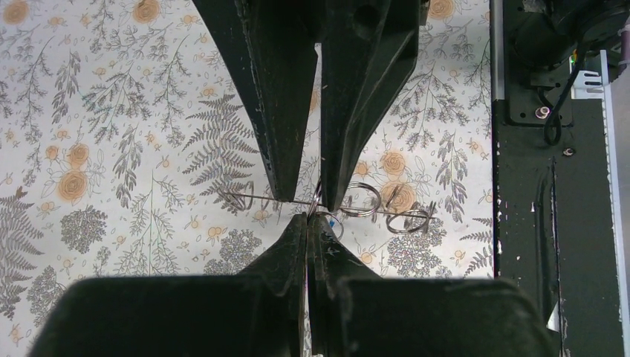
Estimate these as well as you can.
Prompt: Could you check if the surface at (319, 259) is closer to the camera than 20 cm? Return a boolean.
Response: True

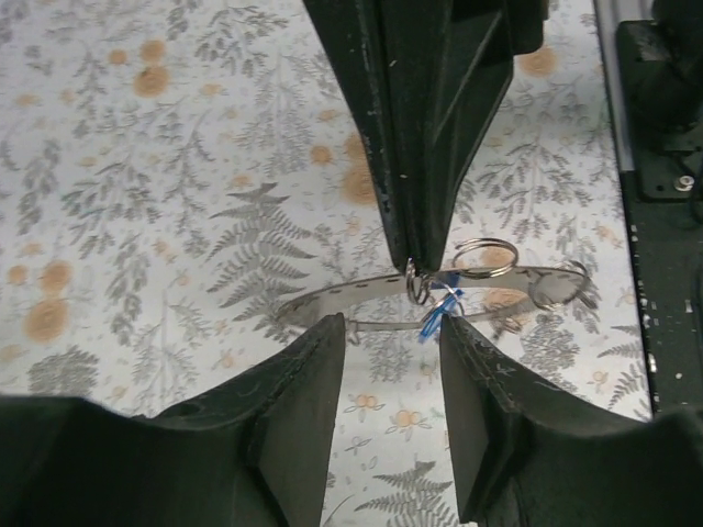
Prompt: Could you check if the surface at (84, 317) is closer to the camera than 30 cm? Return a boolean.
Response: False

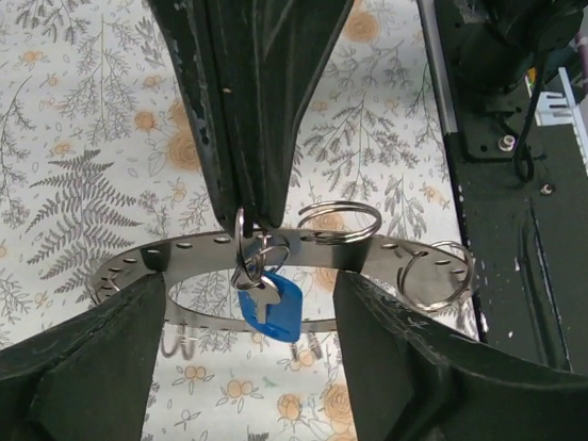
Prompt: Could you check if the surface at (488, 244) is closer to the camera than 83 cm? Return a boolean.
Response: True

